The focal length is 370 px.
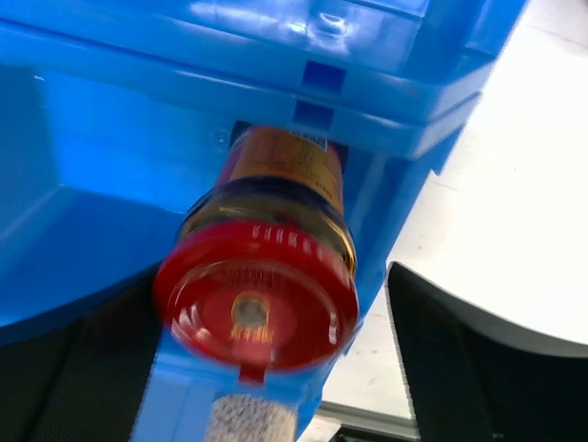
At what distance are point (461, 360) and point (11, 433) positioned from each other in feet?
0.30

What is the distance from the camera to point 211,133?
230 millimetres

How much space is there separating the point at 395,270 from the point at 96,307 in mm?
99

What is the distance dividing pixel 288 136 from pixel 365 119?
0.191ft

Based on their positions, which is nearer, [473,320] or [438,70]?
[473,320]

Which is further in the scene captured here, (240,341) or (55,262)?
(55,262)

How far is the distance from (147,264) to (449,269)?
8.48 inches

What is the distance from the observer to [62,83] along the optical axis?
0.718 feet

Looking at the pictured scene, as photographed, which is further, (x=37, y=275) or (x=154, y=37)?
(x=37, y=275)

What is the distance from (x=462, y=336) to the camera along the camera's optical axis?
8.2 cm

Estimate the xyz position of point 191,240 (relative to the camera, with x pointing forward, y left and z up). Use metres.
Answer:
(0.108, 0.030, -0.006)

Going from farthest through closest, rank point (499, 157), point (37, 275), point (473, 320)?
point (499, 157) → point (37, 275) → point (473, 320)

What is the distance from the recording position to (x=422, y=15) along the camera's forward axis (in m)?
0.18

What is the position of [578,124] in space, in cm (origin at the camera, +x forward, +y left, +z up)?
(20.9, -16.2, 5.5)

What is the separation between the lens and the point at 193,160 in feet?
0.80

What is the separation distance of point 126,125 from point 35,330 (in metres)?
0.18

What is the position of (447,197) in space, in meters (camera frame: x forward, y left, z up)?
(0.245, -0.101, 0.015)

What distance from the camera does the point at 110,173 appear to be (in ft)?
0.83

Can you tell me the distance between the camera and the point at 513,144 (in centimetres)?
22.0

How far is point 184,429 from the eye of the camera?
0.29 meters

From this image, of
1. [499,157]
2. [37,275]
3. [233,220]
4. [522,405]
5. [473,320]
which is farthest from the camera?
[499,157]

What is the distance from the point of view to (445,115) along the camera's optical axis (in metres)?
0.12

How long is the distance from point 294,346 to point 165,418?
0.23m
